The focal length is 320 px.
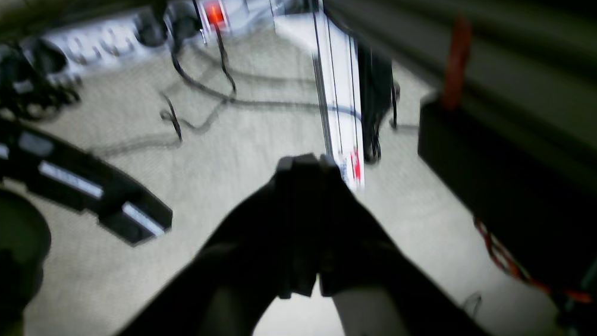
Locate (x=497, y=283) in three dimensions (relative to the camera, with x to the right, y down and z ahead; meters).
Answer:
(0.608, 0.354, 0.955)

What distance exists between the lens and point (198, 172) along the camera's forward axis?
591mm

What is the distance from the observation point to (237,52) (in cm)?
49.1

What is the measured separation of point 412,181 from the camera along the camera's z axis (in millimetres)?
692

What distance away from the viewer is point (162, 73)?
487 millimetres

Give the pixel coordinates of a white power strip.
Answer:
[112,34]

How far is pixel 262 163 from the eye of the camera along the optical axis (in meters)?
0.61

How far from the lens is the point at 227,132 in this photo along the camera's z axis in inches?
21.97

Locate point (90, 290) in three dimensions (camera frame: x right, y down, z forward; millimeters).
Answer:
(-461, 272, 703)

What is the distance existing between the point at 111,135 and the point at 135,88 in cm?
9.4

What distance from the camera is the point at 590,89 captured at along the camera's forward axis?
12.0 cm

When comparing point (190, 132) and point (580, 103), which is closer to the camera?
point (580, 103)

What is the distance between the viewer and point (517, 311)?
1.06 meters

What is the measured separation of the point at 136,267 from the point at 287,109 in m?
0.48

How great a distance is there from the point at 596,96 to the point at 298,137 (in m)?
0.48

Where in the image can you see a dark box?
[487,172]

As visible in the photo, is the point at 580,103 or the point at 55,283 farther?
the point at 55,283

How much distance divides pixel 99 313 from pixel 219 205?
1.412ft
